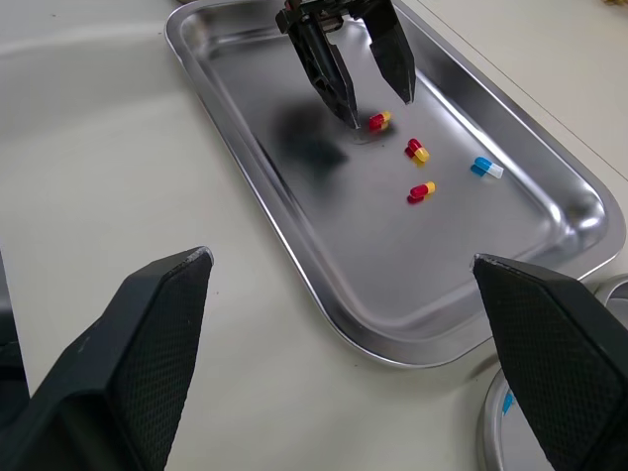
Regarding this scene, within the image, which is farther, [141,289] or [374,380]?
[374,380]

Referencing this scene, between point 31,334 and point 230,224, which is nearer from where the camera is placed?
point 31,334

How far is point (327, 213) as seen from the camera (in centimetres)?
23.3

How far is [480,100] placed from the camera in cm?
29.1

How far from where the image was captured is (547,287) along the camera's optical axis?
0.07 m

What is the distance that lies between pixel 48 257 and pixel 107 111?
0.11 metres

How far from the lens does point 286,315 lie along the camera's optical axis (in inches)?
7.66

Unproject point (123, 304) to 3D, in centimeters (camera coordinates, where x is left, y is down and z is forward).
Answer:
(3.3, 1.2, 6.7)

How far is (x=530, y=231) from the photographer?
25.0 centimetres

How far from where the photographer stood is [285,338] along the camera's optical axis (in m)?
0.19

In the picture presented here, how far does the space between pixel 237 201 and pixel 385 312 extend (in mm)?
106

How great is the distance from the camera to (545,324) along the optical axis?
0.236 ft

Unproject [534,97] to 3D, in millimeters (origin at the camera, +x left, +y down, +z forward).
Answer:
(-194, -121, 335)

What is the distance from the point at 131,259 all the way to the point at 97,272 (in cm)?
1.7

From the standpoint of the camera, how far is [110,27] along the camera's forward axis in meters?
0.30

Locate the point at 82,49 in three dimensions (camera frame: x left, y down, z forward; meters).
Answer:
(0.173, -0.139, 0.284)

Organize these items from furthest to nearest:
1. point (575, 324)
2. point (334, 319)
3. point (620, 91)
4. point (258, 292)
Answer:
point (620, 91)
point (258, 292)
point (334, 319)
point (575, 324)

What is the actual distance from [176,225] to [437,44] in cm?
25.2

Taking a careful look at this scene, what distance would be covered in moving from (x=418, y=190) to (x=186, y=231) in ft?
0.47

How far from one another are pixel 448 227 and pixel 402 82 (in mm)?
112

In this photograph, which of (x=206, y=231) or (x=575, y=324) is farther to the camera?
(x=206, y=231)

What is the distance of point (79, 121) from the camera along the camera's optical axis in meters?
0.25

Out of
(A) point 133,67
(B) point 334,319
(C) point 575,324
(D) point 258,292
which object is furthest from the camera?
(A) point 133,67
